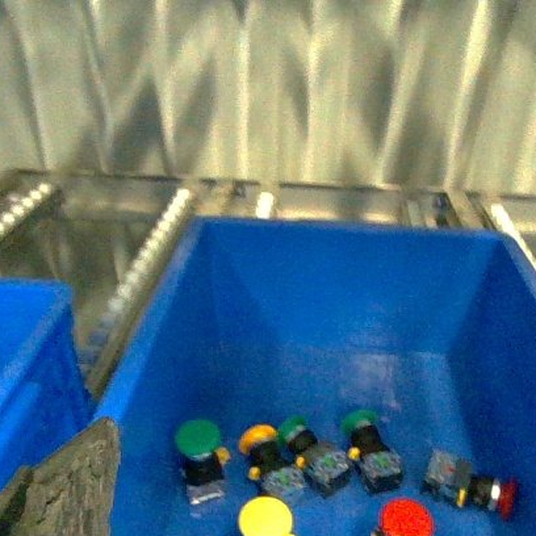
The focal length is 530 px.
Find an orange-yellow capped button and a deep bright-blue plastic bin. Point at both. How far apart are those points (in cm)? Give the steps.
Orange-yellow capped button: pixel (258, 438), depth ≈ 51.8 cm
Deep bright-blue plastic bin: pixel (171, 330), depth ≈ 46.5 cm
Difference across the image ≈ 13.0 cm
Depth difference = 51.8 - 46.5 = 5.3 cm
Distance = √(difference across the image² + depth difference²) = √(13.0² + 5.3²) = 14.0 cm
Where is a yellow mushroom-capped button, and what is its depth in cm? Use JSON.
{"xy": [266, 522], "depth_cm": 40.3}
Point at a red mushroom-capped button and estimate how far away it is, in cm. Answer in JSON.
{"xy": [403, 524], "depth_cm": 40.3}
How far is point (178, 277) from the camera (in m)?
0.50
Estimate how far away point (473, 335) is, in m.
0.64
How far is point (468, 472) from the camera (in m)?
0.49
